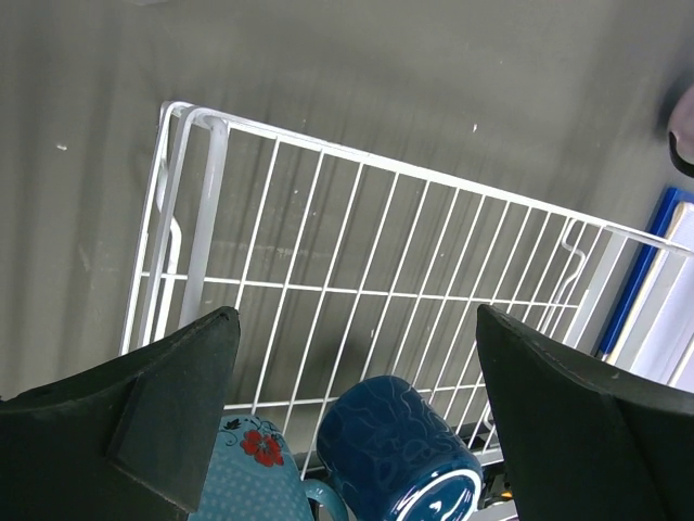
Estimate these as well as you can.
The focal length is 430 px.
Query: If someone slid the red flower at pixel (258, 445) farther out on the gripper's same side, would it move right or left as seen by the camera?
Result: Left
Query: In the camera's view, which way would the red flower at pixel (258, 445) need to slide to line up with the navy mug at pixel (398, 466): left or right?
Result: Right
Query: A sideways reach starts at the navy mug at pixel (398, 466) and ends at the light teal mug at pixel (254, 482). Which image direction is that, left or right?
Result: Left
